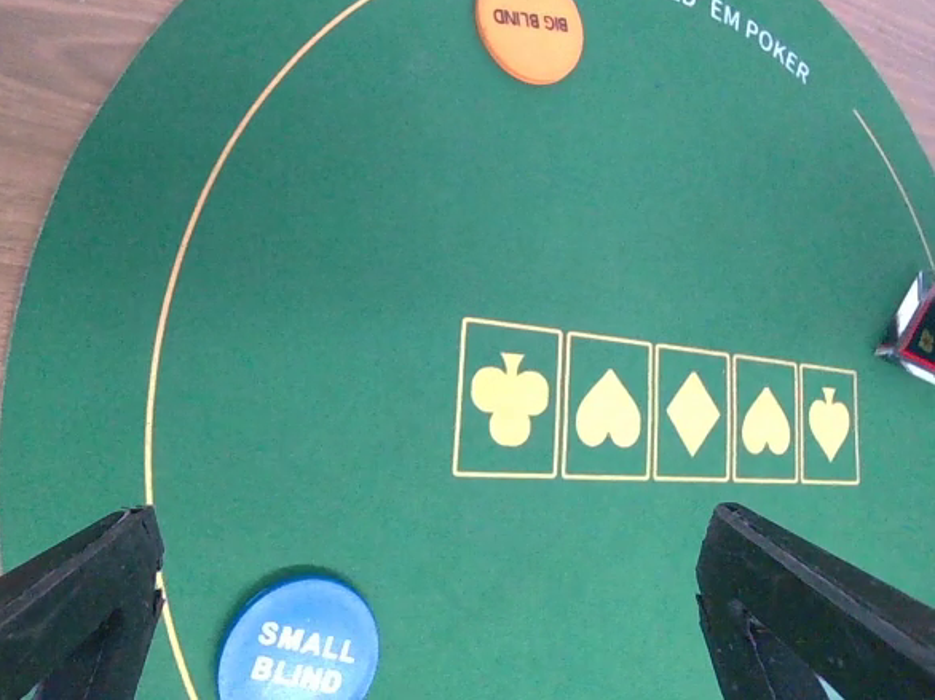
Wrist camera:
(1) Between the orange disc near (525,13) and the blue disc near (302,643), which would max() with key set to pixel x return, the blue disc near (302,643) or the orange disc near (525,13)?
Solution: the orange disc
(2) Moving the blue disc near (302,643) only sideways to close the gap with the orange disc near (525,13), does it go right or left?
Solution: right
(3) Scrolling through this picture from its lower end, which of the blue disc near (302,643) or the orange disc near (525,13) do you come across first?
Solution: the blue disc
